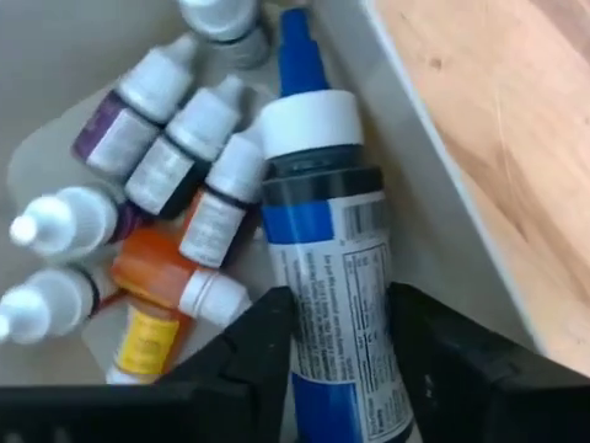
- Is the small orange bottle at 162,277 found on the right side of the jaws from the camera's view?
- no
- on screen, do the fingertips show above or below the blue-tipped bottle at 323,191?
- below
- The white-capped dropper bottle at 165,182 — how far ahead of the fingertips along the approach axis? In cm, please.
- 1.4 cm
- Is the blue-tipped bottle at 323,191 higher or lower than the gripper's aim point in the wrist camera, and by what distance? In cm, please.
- up 3.2 cm
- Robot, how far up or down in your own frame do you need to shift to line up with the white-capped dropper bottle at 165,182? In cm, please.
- up 2.8 cm
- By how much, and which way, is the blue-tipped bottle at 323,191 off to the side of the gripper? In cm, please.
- left 0.5 cm
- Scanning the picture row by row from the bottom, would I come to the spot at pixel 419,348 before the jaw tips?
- yes
